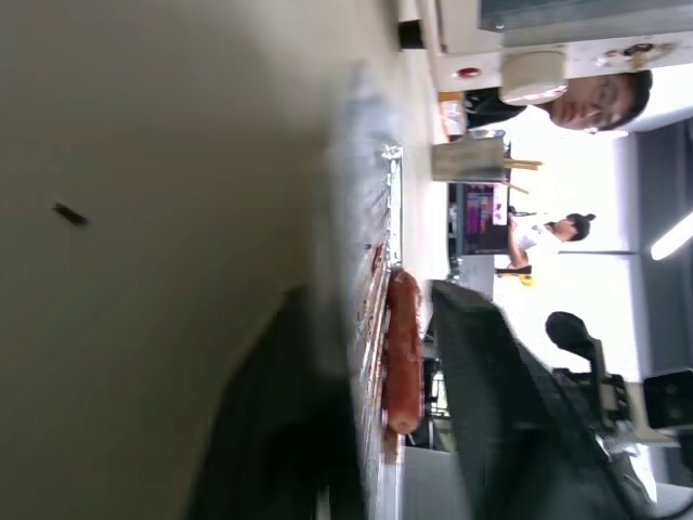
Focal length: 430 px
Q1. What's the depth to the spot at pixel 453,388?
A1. It's 7.9 cm away.

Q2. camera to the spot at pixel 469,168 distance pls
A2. It's roughly 50.7 cm from the lens.

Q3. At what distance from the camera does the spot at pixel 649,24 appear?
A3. It's about 22.8 cm away.

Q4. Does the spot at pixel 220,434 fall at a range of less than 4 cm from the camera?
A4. No.

